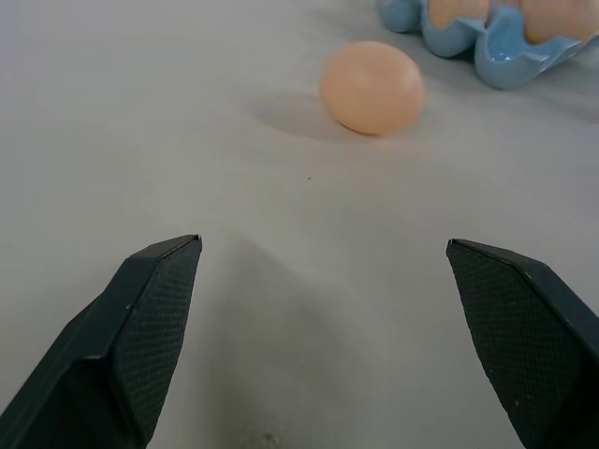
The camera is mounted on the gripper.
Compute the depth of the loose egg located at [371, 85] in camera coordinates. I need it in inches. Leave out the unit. 6.6
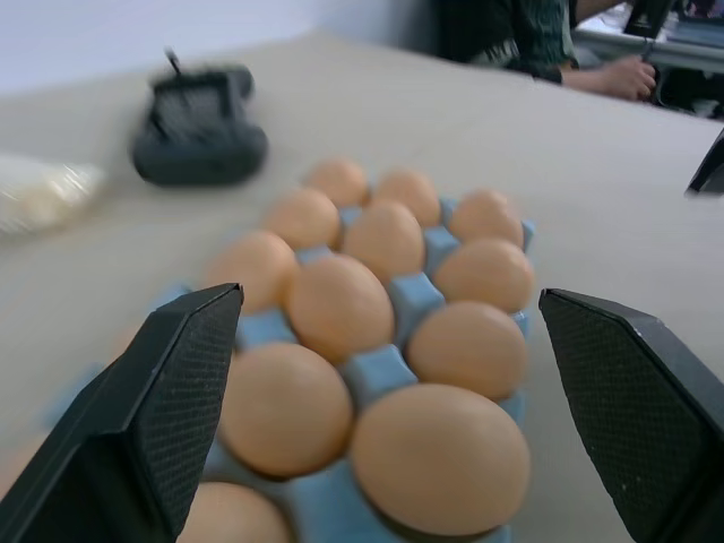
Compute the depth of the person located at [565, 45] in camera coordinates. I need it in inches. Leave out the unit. 37.1
